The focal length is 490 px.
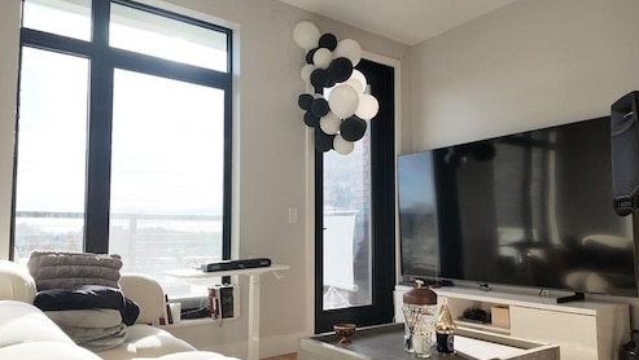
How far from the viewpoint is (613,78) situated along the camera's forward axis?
314 centimetres

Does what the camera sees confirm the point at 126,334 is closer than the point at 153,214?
Yes

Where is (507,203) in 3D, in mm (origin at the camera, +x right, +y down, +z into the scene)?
(1333, 170, 3418)

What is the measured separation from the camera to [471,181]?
12.1 feet

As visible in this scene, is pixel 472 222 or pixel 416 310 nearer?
pixel 416 310

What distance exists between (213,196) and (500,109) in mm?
2295

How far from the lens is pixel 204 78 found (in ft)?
11.7

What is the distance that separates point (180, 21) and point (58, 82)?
3.06 ft

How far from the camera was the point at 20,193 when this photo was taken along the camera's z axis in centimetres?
288

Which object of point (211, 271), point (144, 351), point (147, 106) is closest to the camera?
point (144, 351)

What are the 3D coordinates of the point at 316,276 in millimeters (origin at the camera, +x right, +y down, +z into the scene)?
(-18, 769, 3885)

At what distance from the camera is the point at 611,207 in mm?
2874

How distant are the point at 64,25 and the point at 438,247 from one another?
3016mm

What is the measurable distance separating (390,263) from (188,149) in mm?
2027

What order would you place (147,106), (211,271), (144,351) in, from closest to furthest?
1. (144,351)
2. (211,271)
3. (147,106)

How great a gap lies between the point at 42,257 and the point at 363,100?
226 cm

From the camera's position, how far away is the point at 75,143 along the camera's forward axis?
10.0 feet

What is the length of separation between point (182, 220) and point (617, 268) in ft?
9.09

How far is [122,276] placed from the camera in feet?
8.06

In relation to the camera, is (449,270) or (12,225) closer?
(12,225)

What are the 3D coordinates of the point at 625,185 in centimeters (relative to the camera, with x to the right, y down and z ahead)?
(165, 3, 258)

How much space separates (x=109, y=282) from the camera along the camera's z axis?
2267 mm

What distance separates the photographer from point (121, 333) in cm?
195
